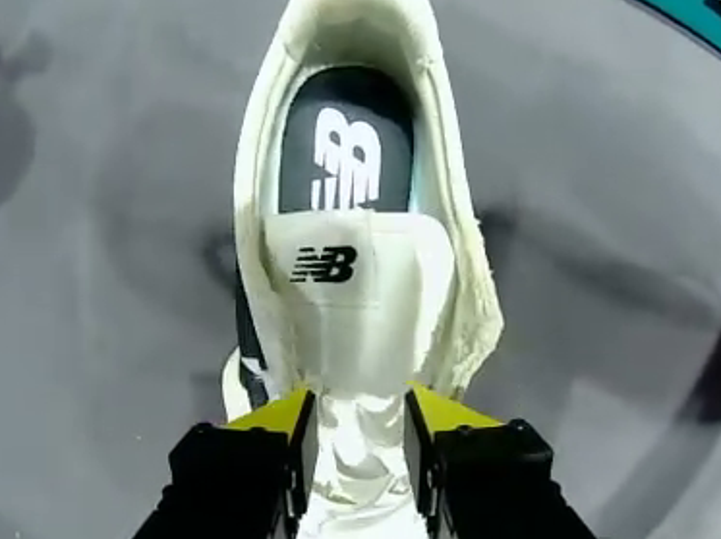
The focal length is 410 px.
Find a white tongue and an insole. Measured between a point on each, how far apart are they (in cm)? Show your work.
White tongue: pixel (362, 279), depth ≈ 12.2 cm
Insole: pixel (345, 149), depth ≈ 16.5 cm
Offset across the image ≈ 4.9 cm
Depth offset = 16.5 − 12.2 = 4.3 cm
Straight-line distance = √(offset across the image² + depth offset²) = √(4.9² + 4.3²) = 6.5 cm
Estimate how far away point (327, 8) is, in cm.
11.2
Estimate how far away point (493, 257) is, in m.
0.225
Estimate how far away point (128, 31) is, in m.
0.203
